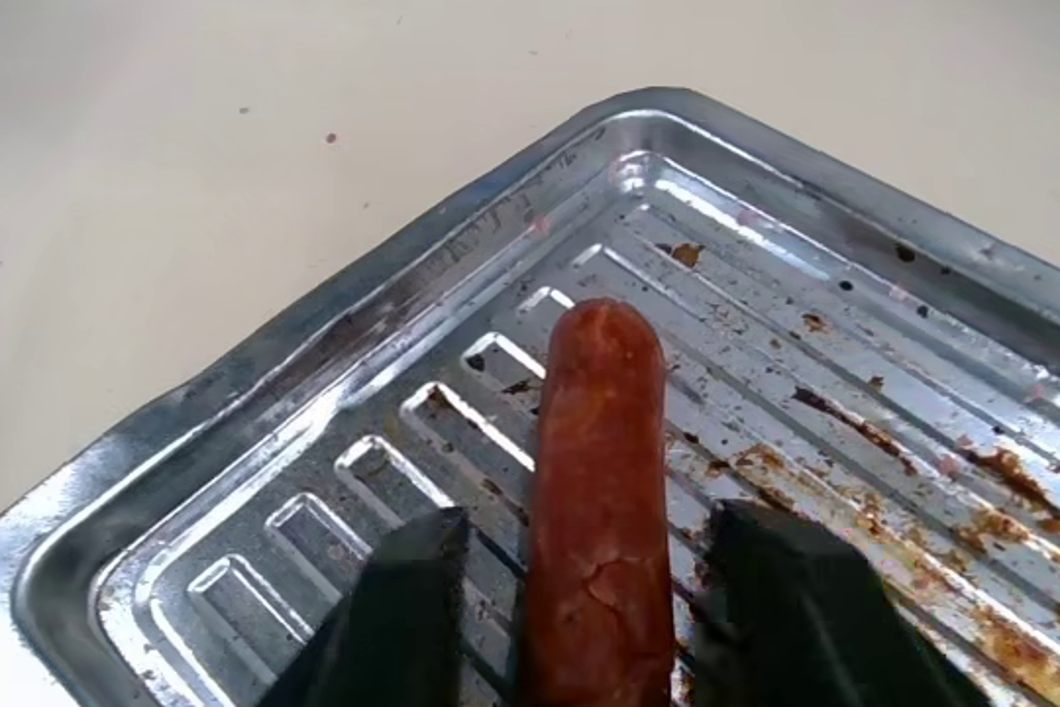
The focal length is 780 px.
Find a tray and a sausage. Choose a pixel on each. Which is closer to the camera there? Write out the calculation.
Tray: pixel (179, 484), depth ≈ 11.0 cm
Sausage: pixel (595, 584), depth ≈ 8.6 cm
Comparison: 8.6 < 11.0
Answer: sausage
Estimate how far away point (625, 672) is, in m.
0.081
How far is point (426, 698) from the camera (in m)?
0.071
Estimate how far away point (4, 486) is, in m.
0.121
